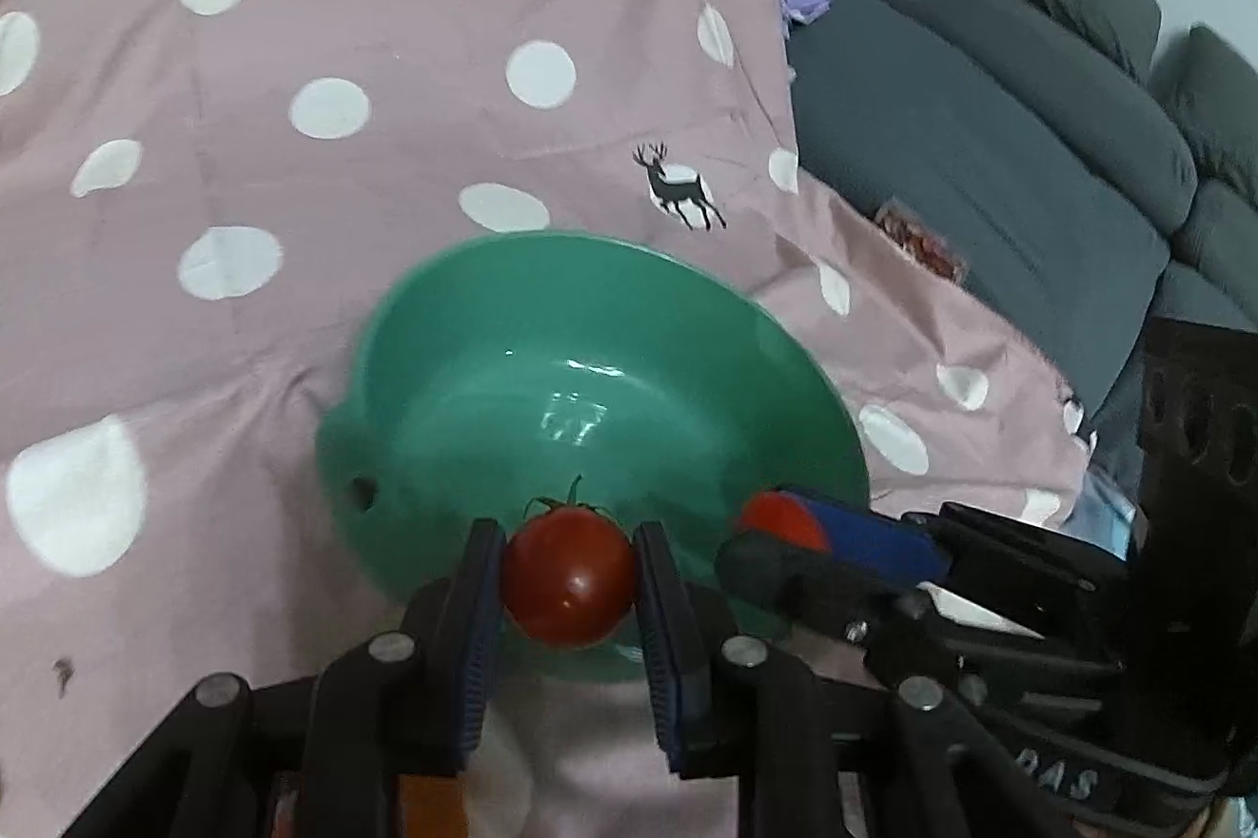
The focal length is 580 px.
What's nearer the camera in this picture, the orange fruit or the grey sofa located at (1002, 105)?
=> the orange fruit
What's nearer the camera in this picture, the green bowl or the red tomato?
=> the red tomato
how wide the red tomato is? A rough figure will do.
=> approximately 3 centimeters
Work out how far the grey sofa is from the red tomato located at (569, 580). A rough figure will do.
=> approximately 87 centimeters
